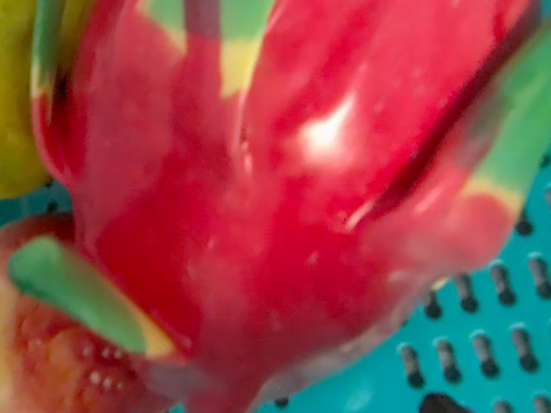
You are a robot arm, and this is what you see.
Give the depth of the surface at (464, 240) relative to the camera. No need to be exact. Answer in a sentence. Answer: From the look of it, the surface at (464, 240) is 3 inches from the camera.
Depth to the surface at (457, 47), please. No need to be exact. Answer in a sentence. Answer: The surface at (457, 47) sits 3 inches from the camera.
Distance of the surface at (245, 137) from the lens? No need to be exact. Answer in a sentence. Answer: The distance between the lens and the surface at (245, 137) is 3 inches.
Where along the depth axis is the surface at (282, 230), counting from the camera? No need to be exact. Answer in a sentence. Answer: The camera sees the surface at (282, 230) at a depth of 3 inches.
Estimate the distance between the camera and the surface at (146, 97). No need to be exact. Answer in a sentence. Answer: The range from the camera to the surface at (146, 97) is 3 inches.
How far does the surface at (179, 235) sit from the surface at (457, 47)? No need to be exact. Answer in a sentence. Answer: Going straight from the surface at (457, 47) to the surface at (179, 235) covers 2 inches.
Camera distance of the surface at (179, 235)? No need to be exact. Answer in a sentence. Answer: In this image, the depth of the surface at (179, 235) is roughly 3 inches.
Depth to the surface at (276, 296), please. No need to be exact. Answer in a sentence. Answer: Along the camera's viewing axis, the surface at (276, 296) is 3 inches out.
